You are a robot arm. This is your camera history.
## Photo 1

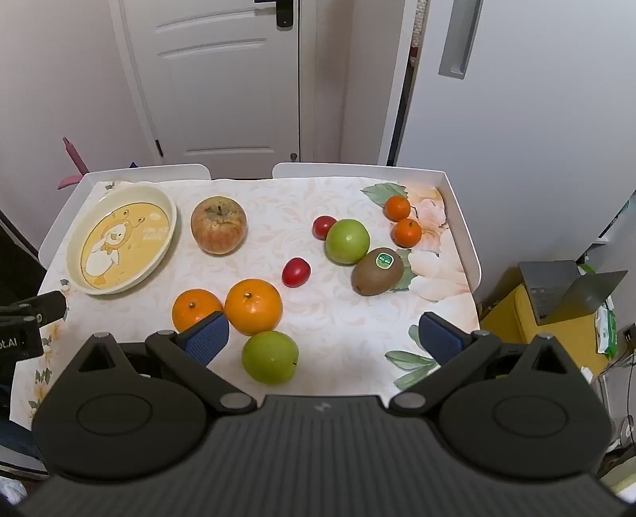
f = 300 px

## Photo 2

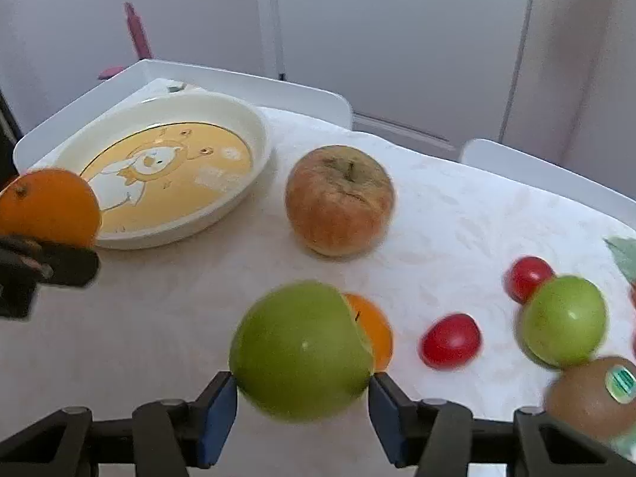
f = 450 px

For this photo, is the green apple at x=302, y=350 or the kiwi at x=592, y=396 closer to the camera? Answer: The green apple is in front.
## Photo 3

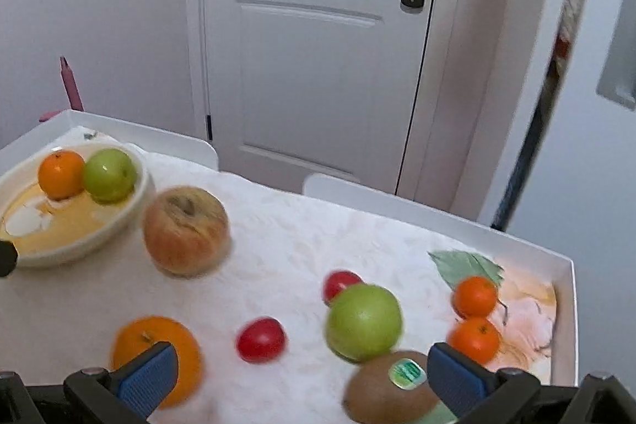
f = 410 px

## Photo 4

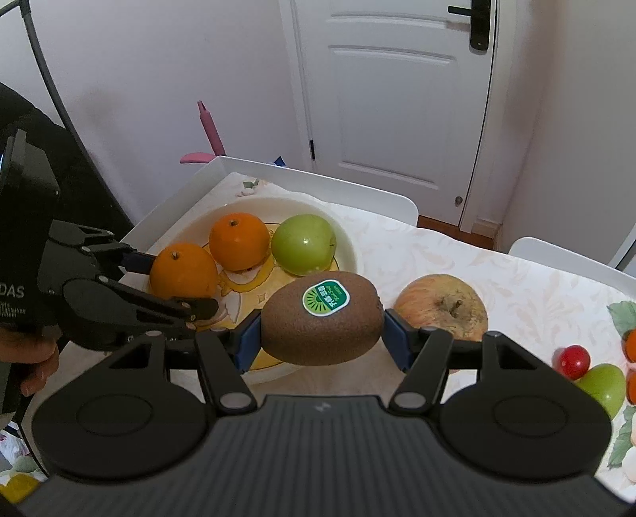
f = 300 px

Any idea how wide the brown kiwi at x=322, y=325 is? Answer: Roughly 5.3 cm.
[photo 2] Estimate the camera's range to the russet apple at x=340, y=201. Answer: Roughly 25.5 cm from the viewpoint.
